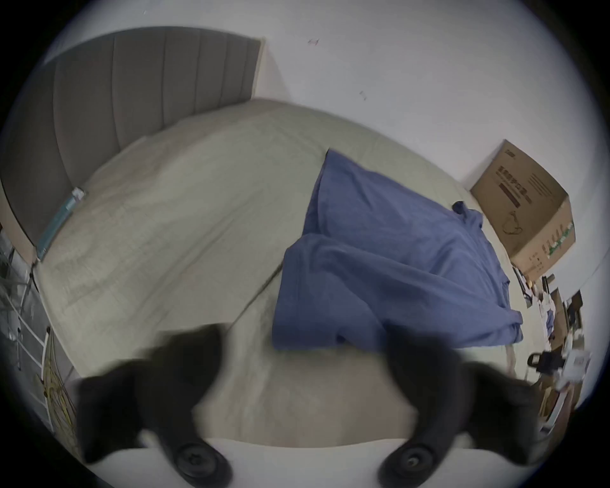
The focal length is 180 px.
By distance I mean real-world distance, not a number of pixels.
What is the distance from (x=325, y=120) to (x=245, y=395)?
0.85 metres

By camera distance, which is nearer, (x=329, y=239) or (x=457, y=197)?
(x=329, y=239)

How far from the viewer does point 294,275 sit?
177 mm

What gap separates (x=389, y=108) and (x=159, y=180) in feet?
3.40

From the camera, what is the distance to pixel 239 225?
0.673ft

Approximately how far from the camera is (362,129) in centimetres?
71.6

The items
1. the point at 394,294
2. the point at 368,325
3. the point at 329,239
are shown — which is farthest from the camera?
the point at 329,239

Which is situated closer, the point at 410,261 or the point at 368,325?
the point at 368,325

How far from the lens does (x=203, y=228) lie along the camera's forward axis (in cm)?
18.8

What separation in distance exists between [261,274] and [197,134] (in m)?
0.41

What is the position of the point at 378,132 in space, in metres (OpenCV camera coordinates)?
(0.397, -0.606, 0.804)

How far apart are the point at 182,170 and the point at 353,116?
0.91m

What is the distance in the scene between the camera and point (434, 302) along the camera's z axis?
0.592 feet

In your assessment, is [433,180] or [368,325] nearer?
[368,325]

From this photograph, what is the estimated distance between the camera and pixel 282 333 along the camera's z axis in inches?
5.44

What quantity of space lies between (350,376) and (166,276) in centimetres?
20.0

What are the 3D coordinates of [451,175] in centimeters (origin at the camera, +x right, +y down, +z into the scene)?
(93.6, -44.5, 85.1)

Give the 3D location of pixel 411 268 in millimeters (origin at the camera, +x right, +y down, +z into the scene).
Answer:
(134, 30, 202)

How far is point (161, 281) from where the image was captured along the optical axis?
137 millimetres

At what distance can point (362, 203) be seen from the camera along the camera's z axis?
0.29 metres

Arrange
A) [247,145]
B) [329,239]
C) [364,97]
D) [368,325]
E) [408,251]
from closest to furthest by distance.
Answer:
[368,325] < [329,239] < [408,251] < [247,145] < [364,97]

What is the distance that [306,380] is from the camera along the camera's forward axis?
0.12m

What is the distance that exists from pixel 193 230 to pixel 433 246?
37.2 cm
